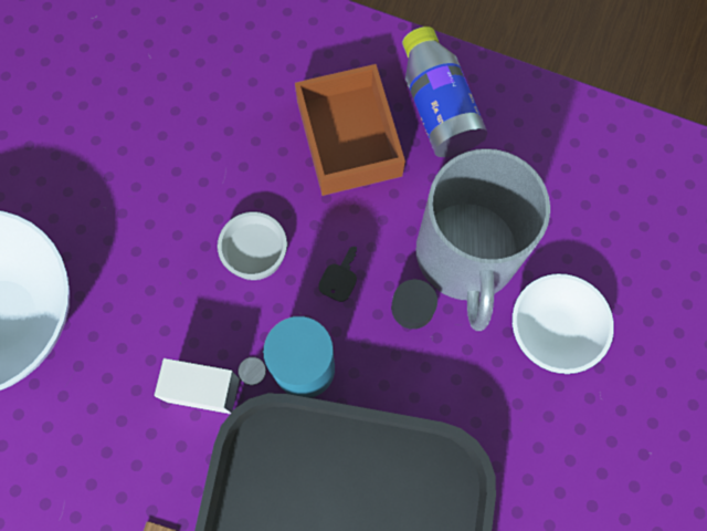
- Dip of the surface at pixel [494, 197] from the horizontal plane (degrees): 90
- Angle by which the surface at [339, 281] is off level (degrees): 0
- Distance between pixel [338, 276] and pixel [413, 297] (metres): 0.068
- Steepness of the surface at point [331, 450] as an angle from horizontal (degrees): 0
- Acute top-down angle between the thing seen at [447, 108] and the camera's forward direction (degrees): 19
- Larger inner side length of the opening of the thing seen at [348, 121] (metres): 0.085
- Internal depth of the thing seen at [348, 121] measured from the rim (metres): 0.029
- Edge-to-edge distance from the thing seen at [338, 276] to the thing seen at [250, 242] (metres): 0.036
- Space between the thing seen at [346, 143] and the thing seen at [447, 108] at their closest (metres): 0.024
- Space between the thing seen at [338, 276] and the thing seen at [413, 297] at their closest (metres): 0.034
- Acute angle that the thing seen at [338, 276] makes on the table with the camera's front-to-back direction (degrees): 25
